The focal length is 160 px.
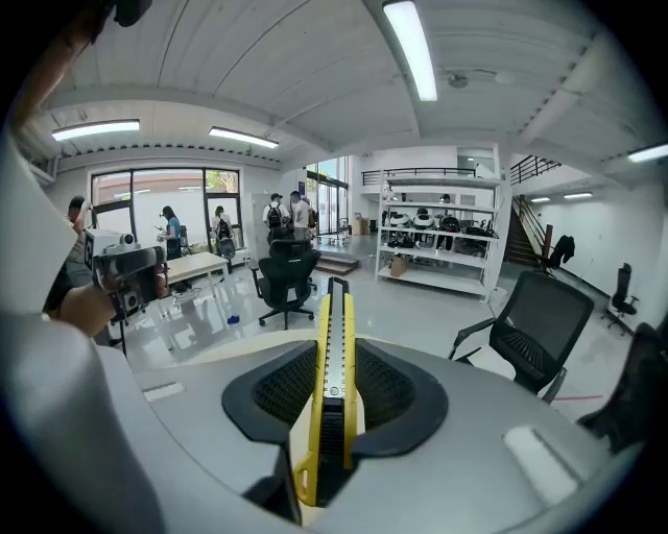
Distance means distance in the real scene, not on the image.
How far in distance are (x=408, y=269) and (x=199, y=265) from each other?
3.340 metres

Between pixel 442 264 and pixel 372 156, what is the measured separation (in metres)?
6.978

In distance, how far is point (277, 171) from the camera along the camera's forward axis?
425.7cm

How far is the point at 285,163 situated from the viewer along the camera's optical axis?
409.9 centimetres

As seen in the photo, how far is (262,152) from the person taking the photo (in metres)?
3.354

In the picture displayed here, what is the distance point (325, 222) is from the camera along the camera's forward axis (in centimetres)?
655.6

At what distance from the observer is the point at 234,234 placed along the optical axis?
3820 millimetres

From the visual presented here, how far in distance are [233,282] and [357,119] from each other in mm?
3879

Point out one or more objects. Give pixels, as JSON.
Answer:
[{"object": "staircase", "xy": [522, 237]}]

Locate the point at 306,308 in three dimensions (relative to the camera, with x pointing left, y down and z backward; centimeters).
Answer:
(40.5, 63.1, -215.6)

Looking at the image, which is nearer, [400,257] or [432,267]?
[400,257]

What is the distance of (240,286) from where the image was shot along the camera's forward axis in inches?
108.43

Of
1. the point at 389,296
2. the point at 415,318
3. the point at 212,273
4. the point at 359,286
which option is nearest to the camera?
the point at 415,318

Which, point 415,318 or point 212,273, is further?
point 212,273

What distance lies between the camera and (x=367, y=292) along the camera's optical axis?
8.427 ft

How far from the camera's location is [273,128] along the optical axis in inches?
79.97

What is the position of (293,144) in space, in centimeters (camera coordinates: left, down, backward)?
(95.6, -277.5, -308.0)

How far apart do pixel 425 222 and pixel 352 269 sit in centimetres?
184.3
